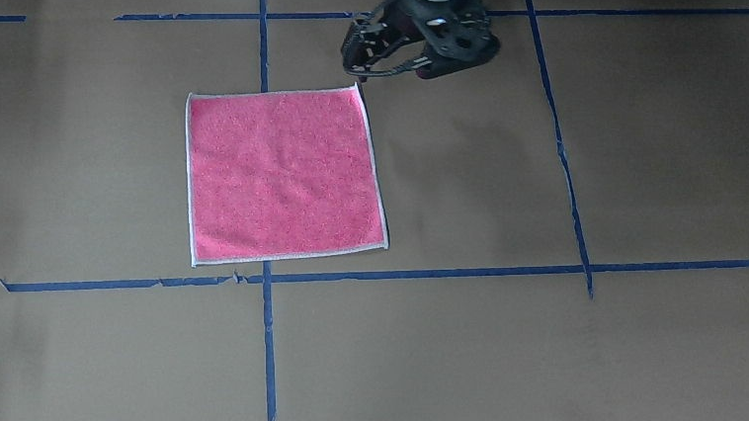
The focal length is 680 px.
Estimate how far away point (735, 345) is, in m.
0.826
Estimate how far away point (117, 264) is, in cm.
83.3
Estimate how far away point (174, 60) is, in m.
0.962
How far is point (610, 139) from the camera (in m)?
0.937
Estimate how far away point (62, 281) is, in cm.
82.1
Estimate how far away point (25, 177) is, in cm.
87.7
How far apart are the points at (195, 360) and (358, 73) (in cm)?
44.9
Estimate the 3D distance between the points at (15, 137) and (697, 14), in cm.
100.0
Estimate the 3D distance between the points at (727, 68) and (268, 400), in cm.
81.2
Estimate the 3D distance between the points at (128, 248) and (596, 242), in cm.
59.2
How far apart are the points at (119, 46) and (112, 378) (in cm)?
46.1
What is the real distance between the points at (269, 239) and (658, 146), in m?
0.547
